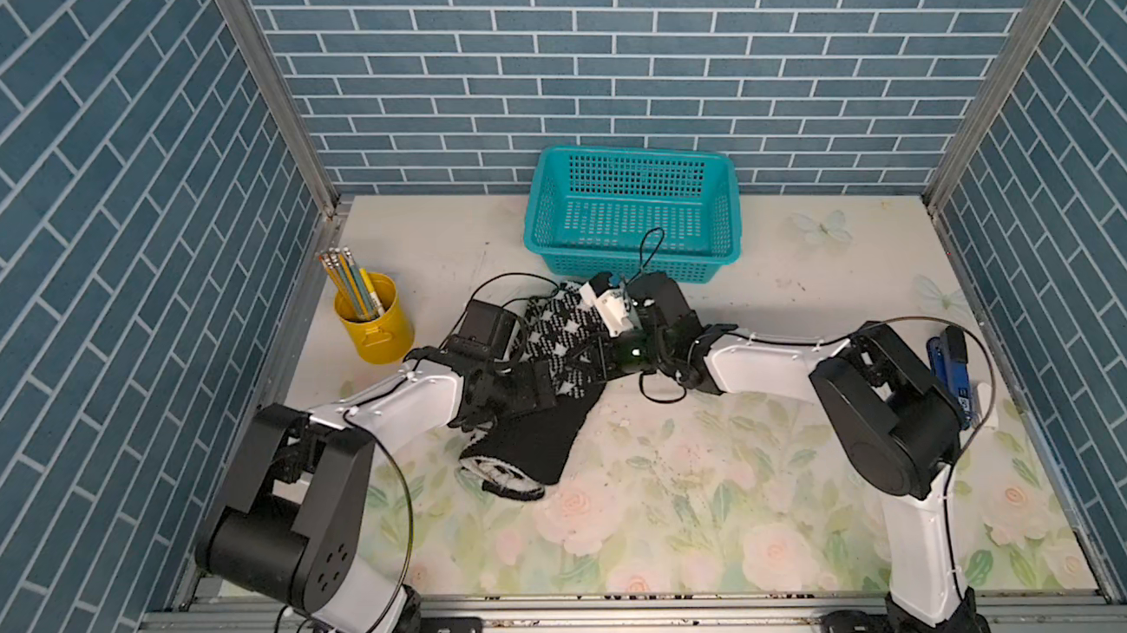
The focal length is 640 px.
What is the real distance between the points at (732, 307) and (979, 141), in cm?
54.2
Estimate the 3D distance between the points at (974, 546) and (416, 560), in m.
0.728
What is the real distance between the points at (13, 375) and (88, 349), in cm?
9.2
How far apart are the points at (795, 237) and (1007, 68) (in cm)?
43.1
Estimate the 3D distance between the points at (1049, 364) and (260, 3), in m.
1.305
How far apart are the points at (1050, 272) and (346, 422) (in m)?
0.991
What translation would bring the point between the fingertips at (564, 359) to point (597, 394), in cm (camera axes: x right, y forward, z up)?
4.8, -0.2, -5.2
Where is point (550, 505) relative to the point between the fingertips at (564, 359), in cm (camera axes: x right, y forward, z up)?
-1.4, -7.2, -18.5
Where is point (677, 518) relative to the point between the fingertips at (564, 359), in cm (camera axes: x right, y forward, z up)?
15.7, -7.9, -20.1
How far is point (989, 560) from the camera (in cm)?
82.8
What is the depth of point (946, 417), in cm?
55.7
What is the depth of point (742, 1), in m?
0.965
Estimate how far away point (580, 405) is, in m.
0.920
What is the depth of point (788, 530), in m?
0.842
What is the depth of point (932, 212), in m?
1.267
